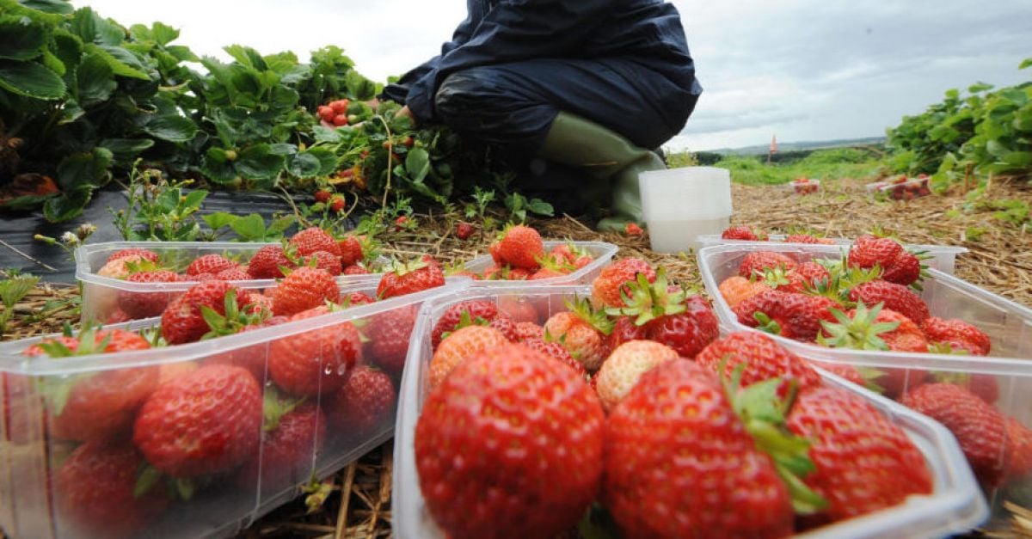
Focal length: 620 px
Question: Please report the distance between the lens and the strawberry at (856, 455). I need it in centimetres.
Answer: about 13.4 cm

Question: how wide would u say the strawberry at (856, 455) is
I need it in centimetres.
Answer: about 3.2 cm

